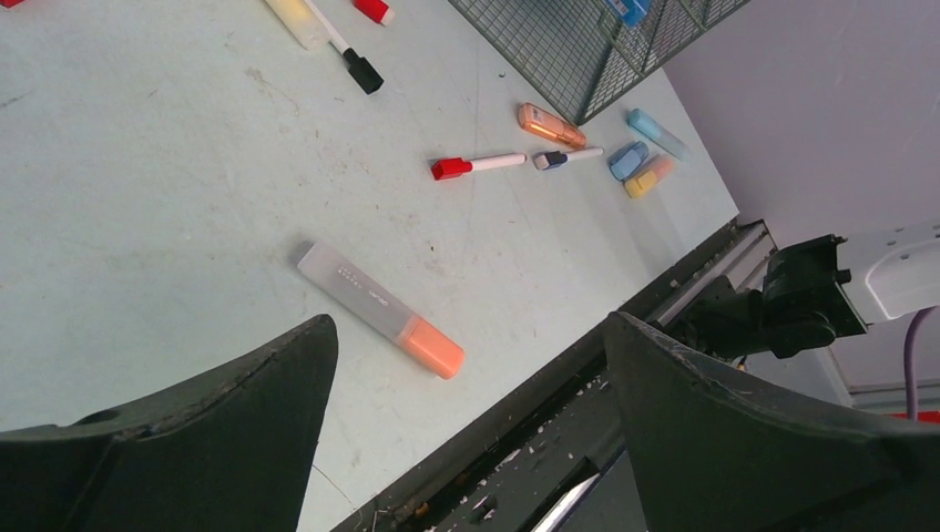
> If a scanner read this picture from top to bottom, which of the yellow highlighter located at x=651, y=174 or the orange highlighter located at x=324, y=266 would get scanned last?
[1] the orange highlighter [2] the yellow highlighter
[1]
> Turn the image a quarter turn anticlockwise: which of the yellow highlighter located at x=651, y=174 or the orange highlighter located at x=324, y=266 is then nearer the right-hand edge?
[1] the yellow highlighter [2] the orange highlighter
[2]
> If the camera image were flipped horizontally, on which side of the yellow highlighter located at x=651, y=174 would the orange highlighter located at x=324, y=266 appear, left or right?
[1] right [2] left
[1]
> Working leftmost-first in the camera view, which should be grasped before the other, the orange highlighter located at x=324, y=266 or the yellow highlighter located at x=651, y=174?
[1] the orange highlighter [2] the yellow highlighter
[1]
